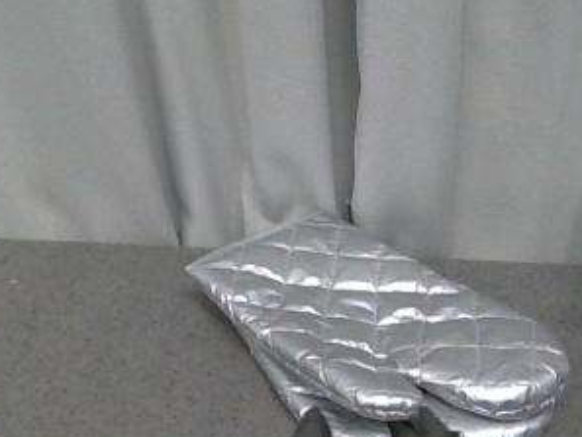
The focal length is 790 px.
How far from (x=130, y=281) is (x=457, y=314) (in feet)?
0.890

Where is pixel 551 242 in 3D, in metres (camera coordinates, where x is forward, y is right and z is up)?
(0.688, 0.229, -0.021)

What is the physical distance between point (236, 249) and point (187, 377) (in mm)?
117

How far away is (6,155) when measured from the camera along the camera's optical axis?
674 millimetres

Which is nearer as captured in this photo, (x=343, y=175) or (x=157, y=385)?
(x=157, y=385)

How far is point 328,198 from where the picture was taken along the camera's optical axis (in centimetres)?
67.4

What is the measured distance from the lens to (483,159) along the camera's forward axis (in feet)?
2.156

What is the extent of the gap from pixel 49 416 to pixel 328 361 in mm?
187

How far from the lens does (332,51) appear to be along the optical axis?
0.625 metres

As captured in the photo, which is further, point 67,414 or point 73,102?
point 73,102

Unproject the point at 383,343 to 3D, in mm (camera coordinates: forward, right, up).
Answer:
(539, 64, -87)

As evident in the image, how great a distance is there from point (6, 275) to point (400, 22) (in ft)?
1.232

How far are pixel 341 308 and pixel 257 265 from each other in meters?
0.076

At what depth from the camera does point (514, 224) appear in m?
0.684

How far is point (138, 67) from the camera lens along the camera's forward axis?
632mm

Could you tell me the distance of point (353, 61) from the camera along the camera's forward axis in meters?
0.635

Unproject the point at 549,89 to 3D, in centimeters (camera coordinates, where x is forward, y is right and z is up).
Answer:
(62.0, 20.1, 10.0)

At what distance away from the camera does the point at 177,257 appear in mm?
686

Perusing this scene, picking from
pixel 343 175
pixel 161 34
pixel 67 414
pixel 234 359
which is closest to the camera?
pixel 67 414

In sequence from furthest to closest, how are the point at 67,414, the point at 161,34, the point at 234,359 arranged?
the point at 161,34, the point at 234,359, the point at 67,414

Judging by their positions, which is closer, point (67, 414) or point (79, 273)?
point (67, 414)

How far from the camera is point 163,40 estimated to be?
0.622 m

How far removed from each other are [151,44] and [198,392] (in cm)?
27.7
